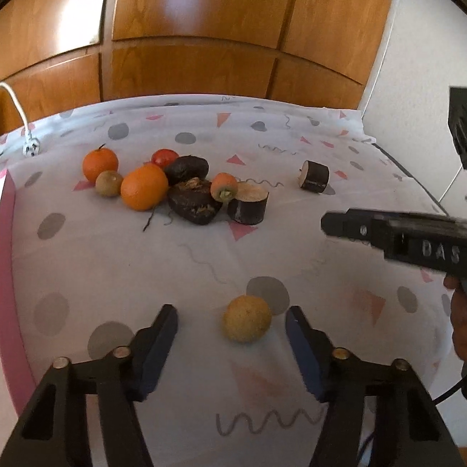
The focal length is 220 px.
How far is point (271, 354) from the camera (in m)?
0.115
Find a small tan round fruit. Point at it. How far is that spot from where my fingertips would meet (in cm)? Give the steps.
Where the fingertips would meet: pixel (230, 307), depth ≈ 13.1 cm
Small tan round fruit: pixel (247, 318), depth ≈ 10.8 cm
Forward = object depth − fingertip depth = 10.8 − 13.1 = -2.3 cm
Right of the fingertips ≈ 0.9 cm
Down from the fingertips ≈ 0.0 cm
Straight-line distance = √(forward² + right² + down²) = √((-2.3)² + 0.9² + 0.0²) = 2.5 cm
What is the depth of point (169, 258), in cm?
14.7
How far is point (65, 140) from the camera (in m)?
0.245
